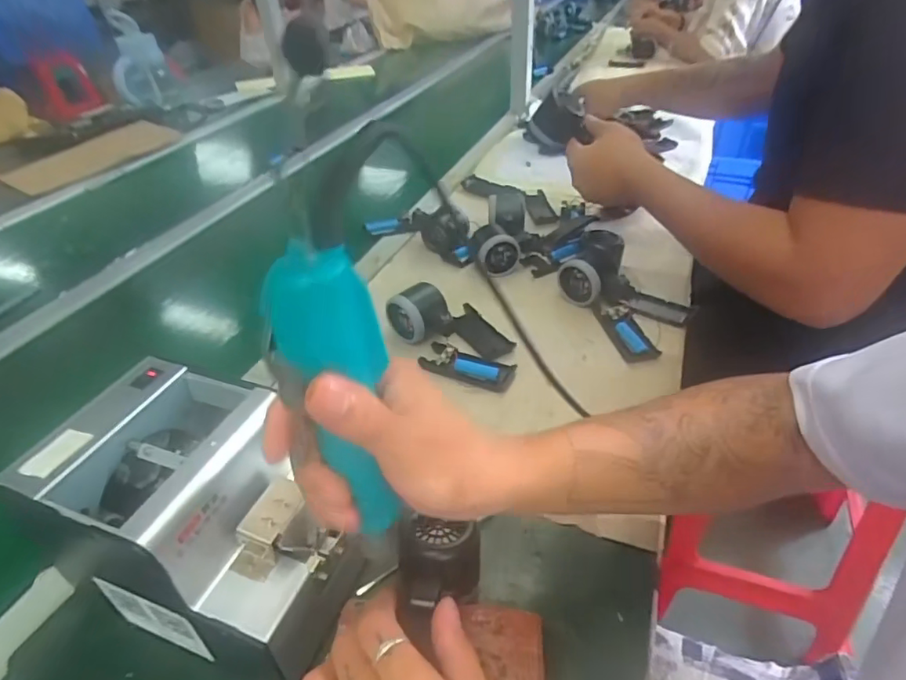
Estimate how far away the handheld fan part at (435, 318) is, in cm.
60.5
